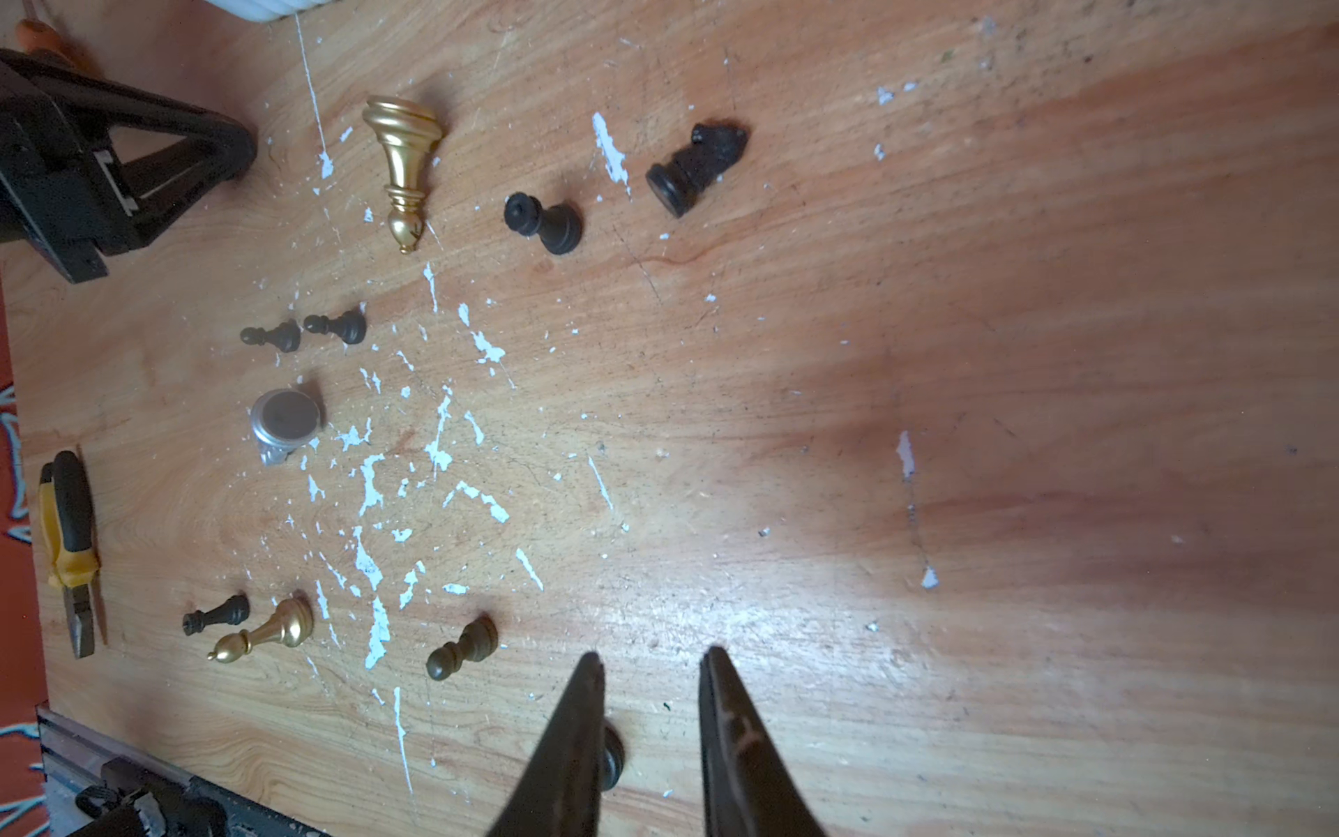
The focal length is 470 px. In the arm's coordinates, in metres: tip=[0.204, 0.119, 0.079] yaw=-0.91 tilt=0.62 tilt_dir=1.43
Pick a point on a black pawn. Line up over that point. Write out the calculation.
Black pawn: at (555, 222)
Where the gripper would land: (750, 564)
Error right in the picture ≈ -0.068 m
Error up in the picture ≈ 0.111 m
Picture right, in the arm's axes = (cos(yaw), sin(yaw)) = (cos(-0.91), sin(-0.91)) = (0.614, -0.790)
Picture up, in the arm's axes = (-sin(yaw), cos(yaw)) = (0.790, 0.614)
Move = error right * picture right + error up * picture up = -0.068 * (0.614, -0.790) + 0.111 * (0.790, 0.614) = (0.046, 0.122) m
Goal = tip + move = (0.204, 0.119) + (0.046, 0.122) = (0.250, 0.241) m
Length of the move = sqrt(0.046^2 + 0.122^2) = 0.130 m
Lined up already (within 0.02 m)? 0.130 >= 0.02, so no
